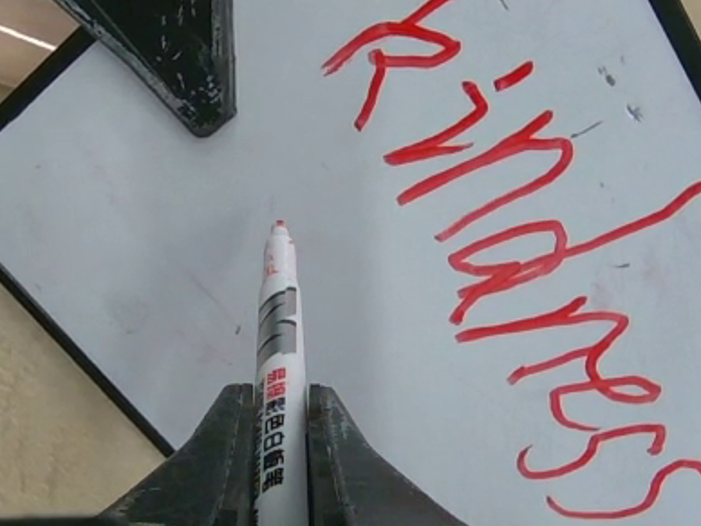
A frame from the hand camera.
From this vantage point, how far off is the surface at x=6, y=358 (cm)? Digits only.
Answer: 25.8
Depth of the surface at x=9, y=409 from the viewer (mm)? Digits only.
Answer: 257
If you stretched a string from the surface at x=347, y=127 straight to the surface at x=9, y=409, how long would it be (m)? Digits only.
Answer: 0.169
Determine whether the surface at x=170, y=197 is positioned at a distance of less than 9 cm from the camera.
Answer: no
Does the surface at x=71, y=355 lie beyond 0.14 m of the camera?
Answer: yes
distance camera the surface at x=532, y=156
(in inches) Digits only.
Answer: 7.7
